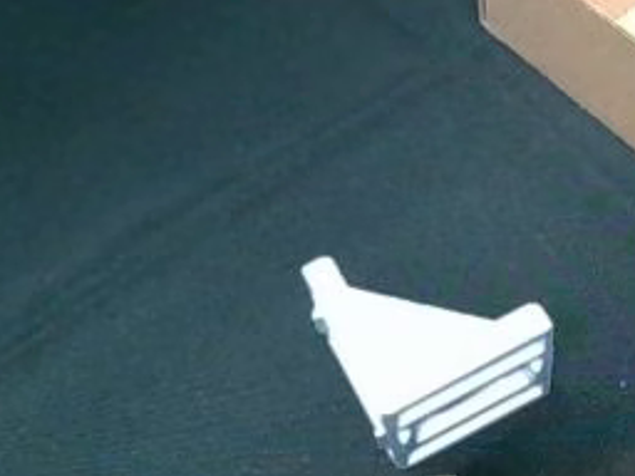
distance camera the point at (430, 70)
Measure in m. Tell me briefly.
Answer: Roughly 0.287 metres from the viewpoint.
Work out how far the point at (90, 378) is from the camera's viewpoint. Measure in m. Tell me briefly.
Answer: About 0.248 metres.
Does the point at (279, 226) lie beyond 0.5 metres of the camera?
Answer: no
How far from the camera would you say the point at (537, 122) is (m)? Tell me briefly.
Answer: 0.269 metres from the camera.
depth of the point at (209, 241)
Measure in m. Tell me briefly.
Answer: 0.265 metres, roughly.
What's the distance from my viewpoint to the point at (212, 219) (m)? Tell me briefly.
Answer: Estimated at 0.269 metres.
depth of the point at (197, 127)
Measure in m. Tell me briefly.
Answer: It's roughly 0.288 metres from the lens.
